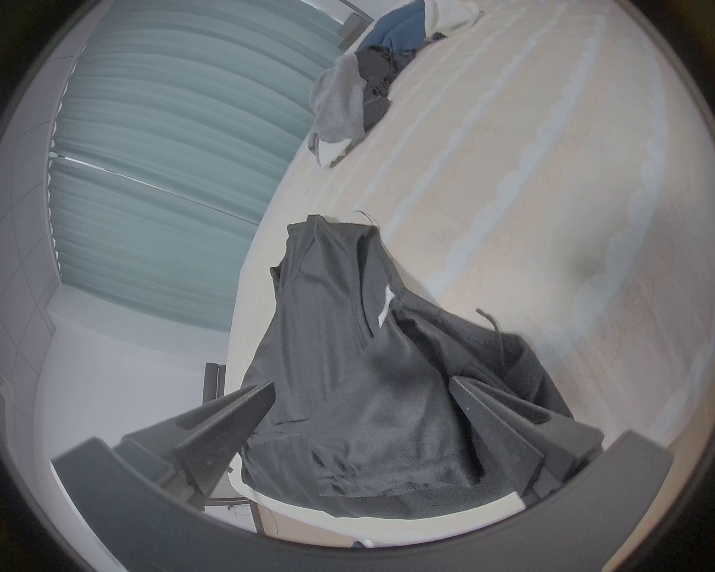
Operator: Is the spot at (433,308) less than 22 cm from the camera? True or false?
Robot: true
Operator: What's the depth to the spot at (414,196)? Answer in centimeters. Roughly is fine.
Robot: I'd estimate 16 cm.
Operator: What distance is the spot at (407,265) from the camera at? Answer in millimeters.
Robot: About 151 mm.
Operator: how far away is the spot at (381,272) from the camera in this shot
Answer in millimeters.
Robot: The spot at (381,272) sits about 166 mm away.
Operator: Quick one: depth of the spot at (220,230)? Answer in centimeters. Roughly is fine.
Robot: Roughly 147 cm.
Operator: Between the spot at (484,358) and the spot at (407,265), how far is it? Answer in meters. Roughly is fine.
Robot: 0.09 m or so.
